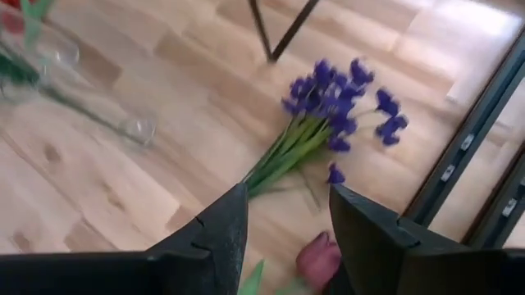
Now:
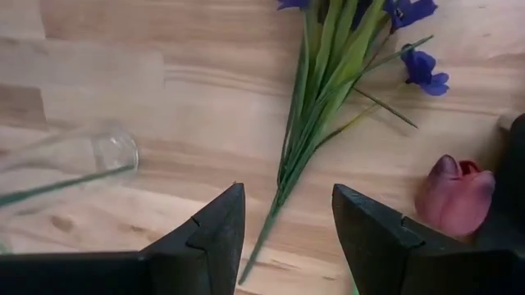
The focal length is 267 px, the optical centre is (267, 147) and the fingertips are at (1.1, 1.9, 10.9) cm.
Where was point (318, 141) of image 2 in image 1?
[265, 188]
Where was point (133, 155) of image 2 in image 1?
[147, 136]
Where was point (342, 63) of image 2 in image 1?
[296, 148]
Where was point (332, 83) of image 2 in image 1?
[288, 155]
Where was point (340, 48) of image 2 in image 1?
[300, 143]
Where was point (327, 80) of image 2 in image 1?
[286, 153]
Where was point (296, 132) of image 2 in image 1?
[256, 173]
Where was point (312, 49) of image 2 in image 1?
[286, 135]
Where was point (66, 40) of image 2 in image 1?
[162, 59]
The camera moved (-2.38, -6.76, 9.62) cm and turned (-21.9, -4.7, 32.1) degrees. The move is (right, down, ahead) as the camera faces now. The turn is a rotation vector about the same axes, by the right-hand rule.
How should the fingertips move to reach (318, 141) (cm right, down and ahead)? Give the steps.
Same point in image 1: (265, 188)
Lens distortion: small
Corrected for the turn = (265, 188) rotated by (21.9, 4.7, -32.1) degrees = (280, 78)
Shift in y = 78 − 141 = -63 px
Pixels from centre = 78 − 147 = -69 px
Depth = (focal length × move down − pixels from centre × move ahead) ÷ shift = (267 × (-6.76) − (-69) × 9.62) ÷ (-63) = (-1804.92 − (-663.78)) ÷ (-63) = -1141.14 ÷ (-63) = 18.1 cm
Right of the camera = (x − centre x) × depth ÷ focal length = (318 − 267) × 18.1 ÷ 267 = 3.5 cm
Down from the camera = (y − centre y) × depth ÷ focal length = (141 − 147) × 18.1 ÷ 267 = -0.4 cm
Offset = (right, down, depth) − fingertips = (3.5, -0.4, 18.1) − (1.1, 1.9, 10.9) = (2.4, -2.3, 7.2) cm
Would the fingertips close on that exact spot? no
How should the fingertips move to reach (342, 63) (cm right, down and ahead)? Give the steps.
Same point in image 1: (296, 148)
Lens distortion: small
Corrected for the turn = (296, 148) rotated by (21.9, 4.7, -32.1) degrees = (287, 21)
Shift in x = 287 − 342 = -55 px
Pixels from centre = 287 − 267 = 20 px
Depth = (focal length × move right − pixels from centre × move ahead) ÷ shift = (267 × (-2.38) − 20 × 9.62) ÷ (-55) = (-635.46 − 192.4) ÷ (-55) = -827.86 ÷ (-55) = 15.1 cm
Right of the camera = (x − centre x) × depth ÷ focal length = (342 − 267) × 15.1 ÷ 267 = 4.2 cm
Down from the camera = (y − centre y) × depth ÷ focal length = (63 − 147) × 15.1 ÷ 267 = -4.8 cm
Offset = (right, down, depth) − fingertips = (4.2, -4.8, 15.1) − (1.1, 1.9, 10.9) = (3.1, -6.7, 4.2) cm
Would the fingertips close on that exact spot? no
